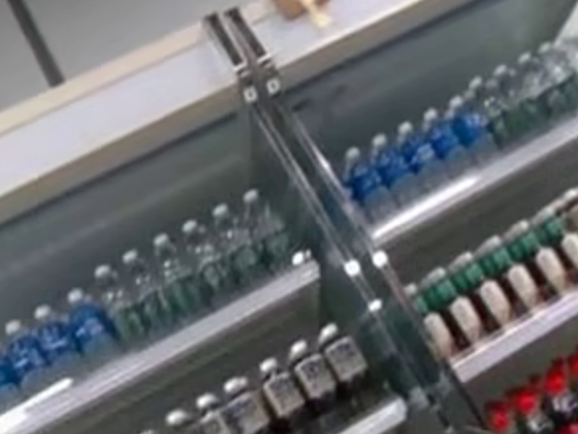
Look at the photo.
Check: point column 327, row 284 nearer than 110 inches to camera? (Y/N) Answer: Y.
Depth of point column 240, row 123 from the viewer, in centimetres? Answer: Roughly 150.9 centimetres.
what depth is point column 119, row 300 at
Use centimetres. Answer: Roughly 141.7 centimetres.
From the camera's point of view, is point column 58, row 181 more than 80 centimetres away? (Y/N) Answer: Y.
